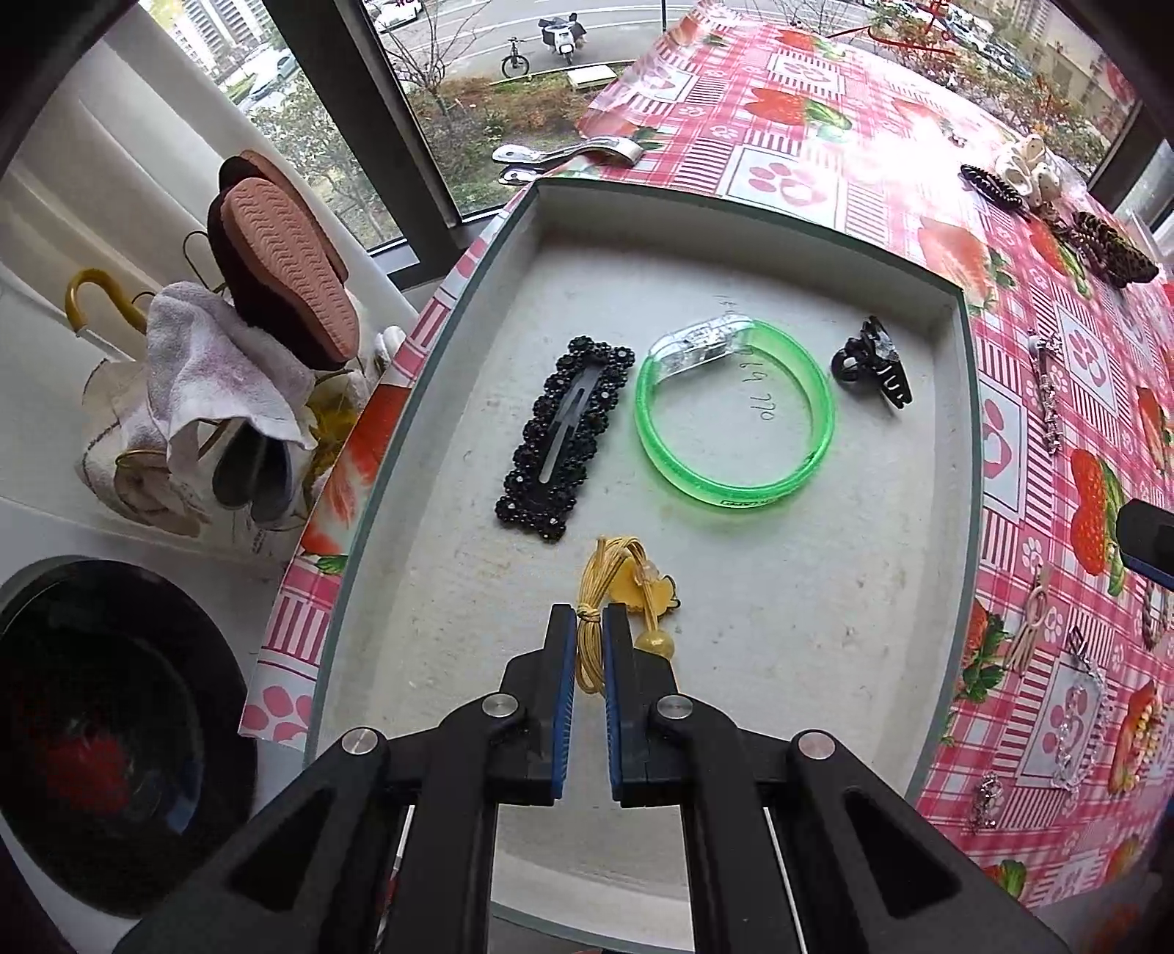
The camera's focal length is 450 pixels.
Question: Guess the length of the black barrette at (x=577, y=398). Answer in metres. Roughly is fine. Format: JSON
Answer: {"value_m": 0.08}

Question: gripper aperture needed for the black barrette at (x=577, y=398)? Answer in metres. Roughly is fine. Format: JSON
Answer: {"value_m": 0.03}

